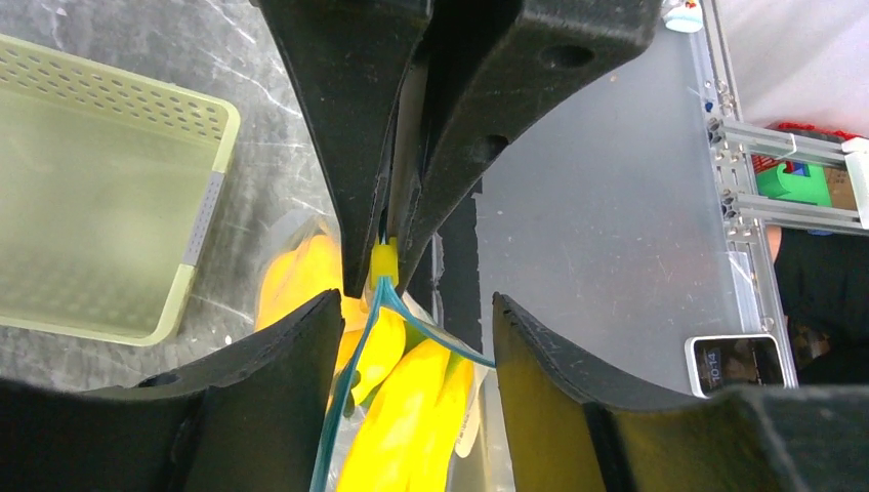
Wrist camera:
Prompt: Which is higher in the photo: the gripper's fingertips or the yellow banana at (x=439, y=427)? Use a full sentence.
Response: The gripper's fingertips are higher in the photo.

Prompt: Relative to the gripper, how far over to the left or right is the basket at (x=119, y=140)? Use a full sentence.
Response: The TCP must translate sideways to align with the basket at (x=119, y=140), by 297 millimetres left.

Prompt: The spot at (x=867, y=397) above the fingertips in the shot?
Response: No.

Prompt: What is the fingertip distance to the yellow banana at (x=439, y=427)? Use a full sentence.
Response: The Euclidean distance from the gripper fingertips to the yellow banana at (x=439, y=427) is 133 millimetres.

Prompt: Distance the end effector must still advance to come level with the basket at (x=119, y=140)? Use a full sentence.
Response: For the fingertips to be even with the basket at (x=119, y=140), the arm must advance 261 millimetres.

